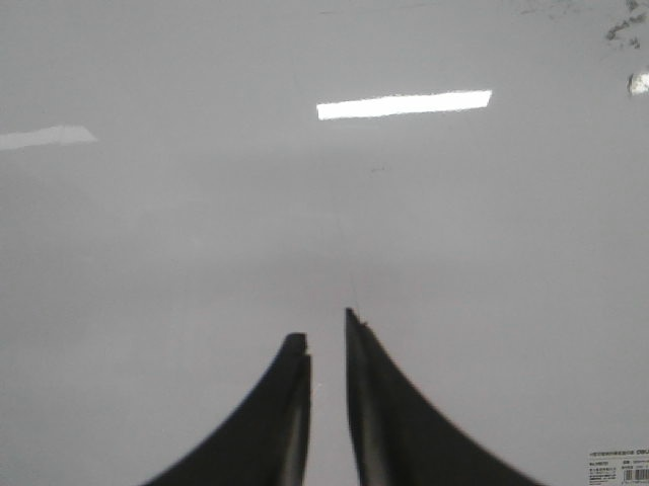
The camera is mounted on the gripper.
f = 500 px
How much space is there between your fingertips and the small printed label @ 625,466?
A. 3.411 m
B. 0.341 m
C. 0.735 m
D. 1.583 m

B. 0.341 m

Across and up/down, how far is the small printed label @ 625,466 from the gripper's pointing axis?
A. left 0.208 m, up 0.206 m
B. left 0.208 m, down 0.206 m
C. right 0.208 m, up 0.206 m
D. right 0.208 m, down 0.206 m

D. right 0.208 m, down 0.206 m

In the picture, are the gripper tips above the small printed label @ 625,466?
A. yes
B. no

A. yes

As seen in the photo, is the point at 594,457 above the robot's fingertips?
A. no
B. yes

A. no

